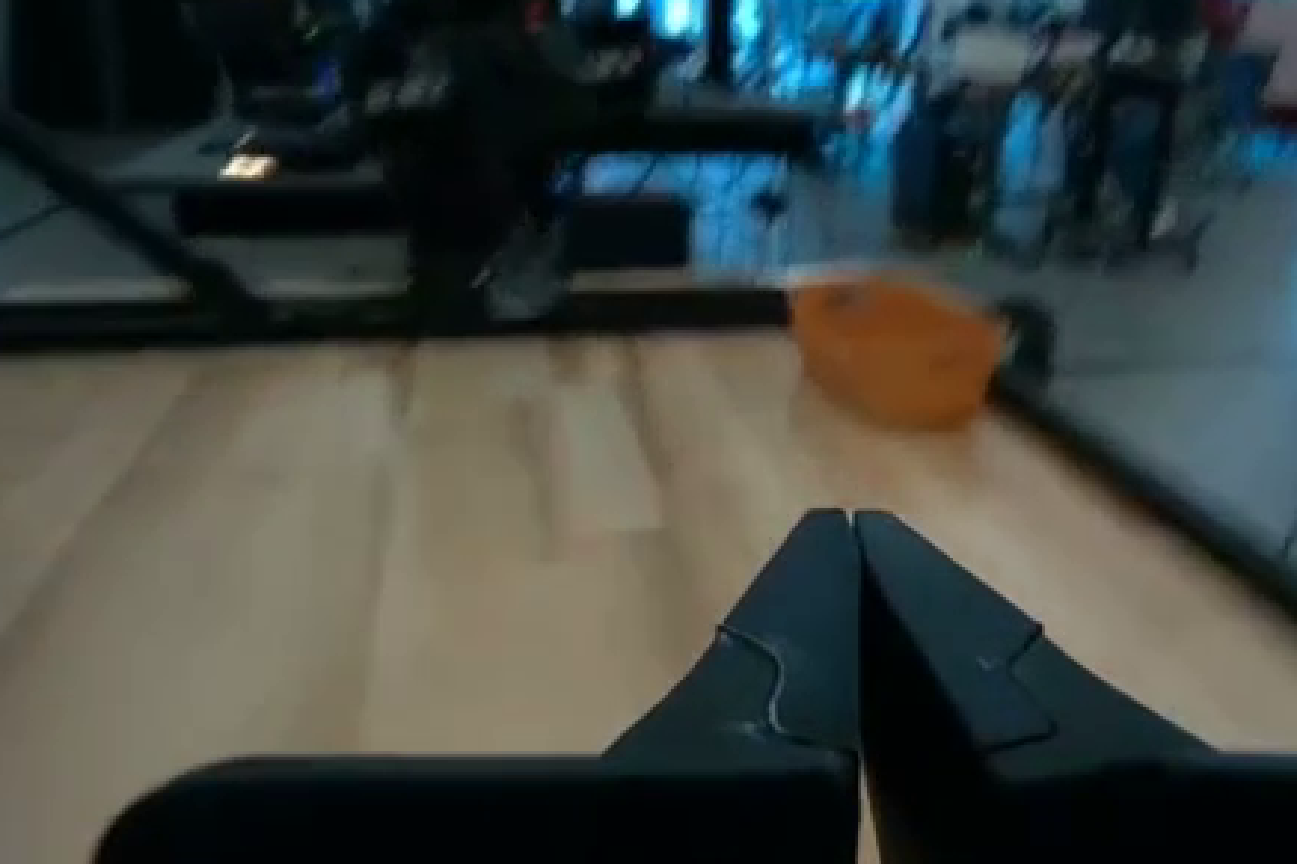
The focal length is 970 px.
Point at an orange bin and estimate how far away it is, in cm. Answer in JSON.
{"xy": [900, 348], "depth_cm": 58.7}
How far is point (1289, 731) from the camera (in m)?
0.36
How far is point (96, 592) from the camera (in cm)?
40.2
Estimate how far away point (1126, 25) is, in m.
4.56
